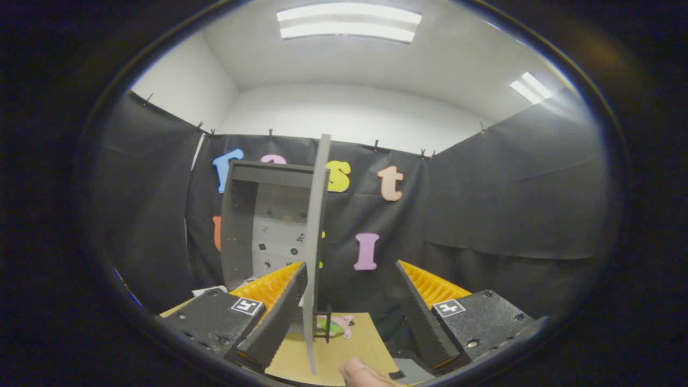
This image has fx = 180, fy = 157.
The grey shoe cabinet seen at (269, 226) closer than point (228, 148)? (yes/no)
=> Yes.
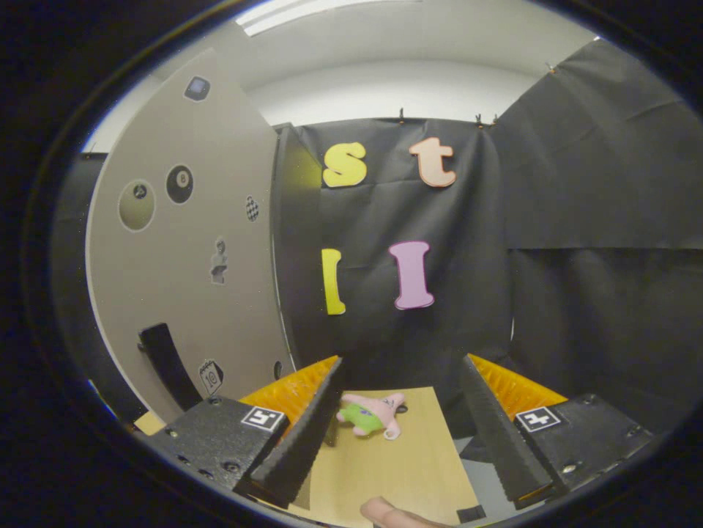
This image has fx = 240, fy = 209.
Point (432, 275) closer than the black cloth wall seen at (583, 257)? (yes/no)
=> No.
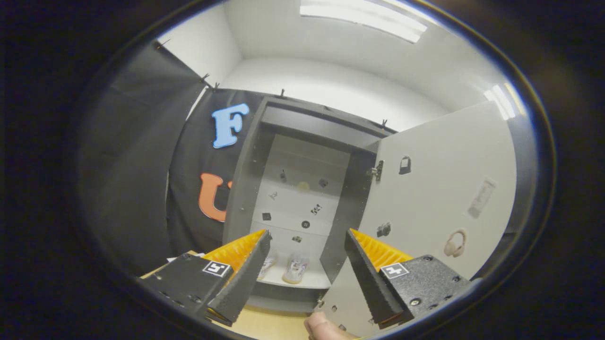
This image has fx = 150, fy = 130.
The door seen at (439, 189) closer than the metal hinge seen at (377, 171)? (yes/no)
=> Yes.
